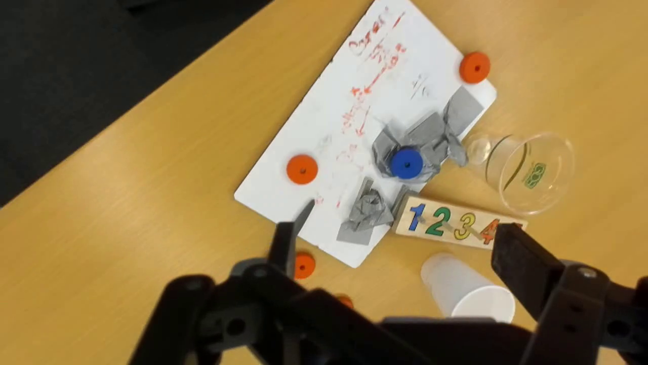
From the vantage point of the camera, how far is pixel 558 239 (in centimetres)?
57.9

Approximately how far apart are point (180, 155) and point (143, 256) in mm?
136

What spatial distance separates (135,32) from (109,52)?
4.24 inches

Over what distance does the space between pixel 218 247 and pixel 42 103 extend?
44.46 inches

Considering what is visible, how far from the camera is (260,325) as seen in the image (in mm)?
115

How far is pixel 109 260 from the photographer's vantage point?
44.3 centimetres

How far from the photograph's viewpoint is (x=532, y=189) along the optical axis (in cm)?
53.6

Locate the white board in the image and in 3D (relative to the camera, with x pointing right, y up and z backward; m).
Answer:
[302,170], at (-0.027, 0.018, -0.441)

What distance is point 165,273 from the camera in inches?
18.23

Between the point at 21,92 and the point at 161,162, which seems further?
the point at 21,92

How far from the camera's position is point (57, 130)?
1.237 metres

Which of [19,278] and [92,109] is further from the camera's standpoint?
[92,109]

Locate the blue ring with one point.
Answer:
(406, 162)

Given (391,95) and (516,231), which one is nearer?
(516,231)

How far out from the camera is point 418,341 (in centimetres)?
8.9

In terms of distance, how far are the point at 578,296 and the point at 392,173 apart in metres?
0.378

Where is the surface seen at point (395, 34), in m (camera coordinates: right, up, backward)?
(0.080, 0.171, -0.422)

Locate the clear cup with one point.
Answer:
(536, 174)

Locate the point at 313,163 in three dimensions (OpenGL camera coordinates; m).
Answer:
(-0.014, 0.025, -0.441)

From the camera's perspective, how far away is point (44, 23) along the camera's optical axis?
112.9 cm
